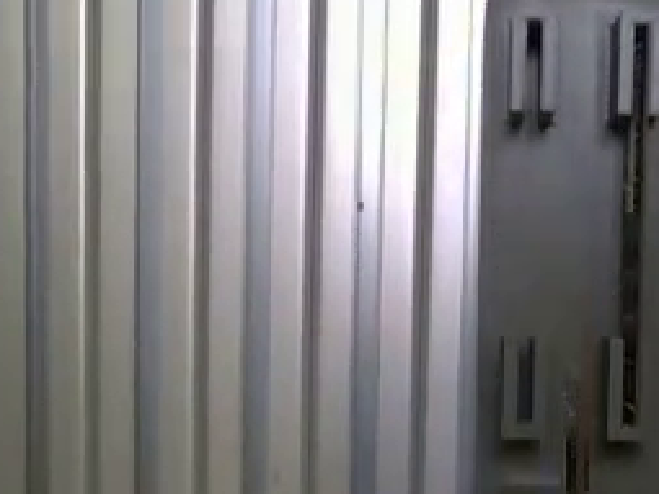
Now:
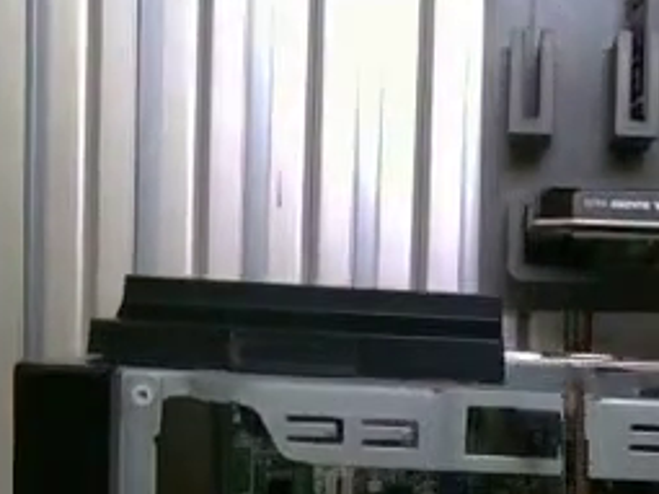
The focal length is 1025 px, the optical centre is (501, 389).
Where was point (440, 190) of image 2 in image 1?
[435, 468]
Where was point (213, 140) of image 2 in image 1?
[211, 422]
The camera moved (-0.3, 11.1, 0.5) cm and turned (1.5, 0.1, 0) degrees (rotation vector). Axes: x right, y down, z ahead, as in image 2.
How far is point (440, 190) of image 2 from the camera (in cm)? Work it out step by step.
In image 1: (435, 468)
Lens distortion: small
Without the rotation = (435, 468) rotated by (-1.5, -0.1, 0) degrees = (433, 495)
Parallax in y = 495 − 190 = 305 px
Pixels from centre = 495 − 389 = 106 px
Depth = (focal length × move down − pixels from centre × move ahead) ÷ parallax = (1025 × 11.1 − 106 × 0.5) ÷ 305 = (11377.5 − 53) ÷ 305 = 11324.5 ÷ 305 = 37.1 cm
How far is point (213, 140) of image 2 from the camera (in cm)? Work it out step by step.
In image 1: (211, 422)
Lens distortion: small
Without the rotation = (211, 422) rotated by (-1.5, -0.1, 0) degrees = (209, 449)
Parallax in y = 449 − 140 = 309 px
Pixels from centre = 449 − 389 = 60 px
Depth = (focal length × move down − pixels from centre × move ahead) ÷ parallax = (1025 × 11.1 − 60 × 0.5) ÷ 309 = (11377.5 − 30) ÷ 309 = 11347.5 ÷ 309 = 36.7 cm
